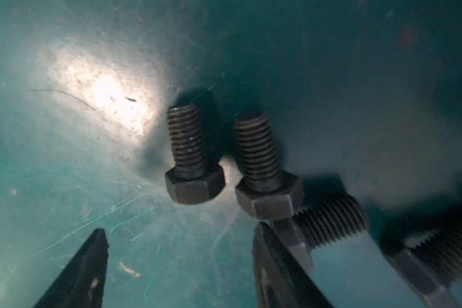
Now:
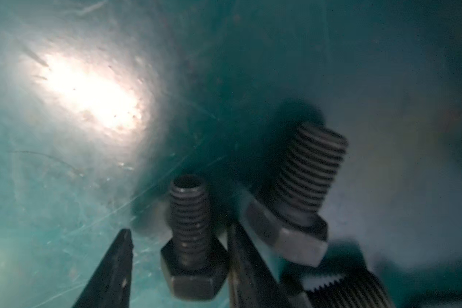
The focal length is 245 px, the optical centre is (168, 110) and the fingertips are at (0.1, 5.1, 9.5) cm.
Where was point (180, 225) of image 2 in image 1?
[175, 141]
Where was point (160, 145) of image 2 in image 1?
[158, 78]
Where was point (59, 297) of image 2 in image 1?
[72, 235]
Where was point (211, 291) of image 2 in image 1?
[207, 192]
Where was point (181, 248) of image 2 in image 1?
[179, 162]
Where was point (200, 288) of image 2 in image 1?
[196, 190]
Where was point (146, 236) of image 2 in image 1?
[148, 169]
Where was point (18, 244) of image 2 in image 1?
[37, 182]
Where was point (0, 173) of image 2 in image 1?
[23, 111]
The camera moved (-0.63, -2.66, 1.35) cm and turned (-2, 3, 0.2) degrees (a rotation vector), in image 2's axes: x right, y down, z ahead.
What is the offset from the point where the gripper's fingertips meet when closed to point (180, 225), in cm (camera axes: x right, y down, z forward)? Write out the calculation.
Match in image 1: (175, 141)
Lens distortion: small
Corrected for the turn = (175, 141) rotated by (2, -3, -0.2) degrees = (162, 132)
Disparity in y = 132 - 225 = -93 px
Pixels from centre = 132 - 110 = 22 px
Depth = (focal length · move down - pixels from centre · move ahead) / disparity = (245 · (-2.66) - 22 · 1.35) / (-93) = (-651.7 - 29.7) / (-93) = -681.4 / (-93) = 7.3 cm
Right of the camera ≈ 0.4 cm
Down from the camera ≈ 3.2 cm
From the fingertips = (right, down, depth) - fingertips = (0.4, 3.2, 7.3) - (0.1, 5.1, 9.5) = (0.3, -1.9, -2.2) cm
If I closed now, would that point be between the fingertips? no
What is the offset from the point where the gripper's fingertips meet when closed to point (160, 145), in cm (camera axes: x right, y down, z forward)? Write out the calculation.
Match in image 1: (158, 78)
Lens distortion: small
Corrected for the turn = (158, 78) rotated by (2, -3, -0.2) degrees = (145, 69)
Disparity in y = 69 - 145 = -76 px
Pixels from centre = 69 - 110 = -41 px
Depth = (focal length · move down - pixels from centre · move ahead) / disparity = (245 · (-2.66) - (-41) · 1.35) / (-76) = (-651.7 - (-55.35)) / (-76) = -596.35 / (-76) = 7.8 cm
Right of the camera = (x - centre x) · depth / focal length = (160 - 168) · 7.8 / 245 = -0.3 cm
Down from the camera = (y - centre y) · depth / focal length = (145 - 110) · 7.8 / 245 = 1.1 cm
From the fingertips = (right, down, depth) - fingertips = (-0.3, 1.1, 7.8) - (0.1, 5.1, 9.5) = (-0.4, -4.0, -1.7) cm
If I closed now, would that point be between the fingertips? no
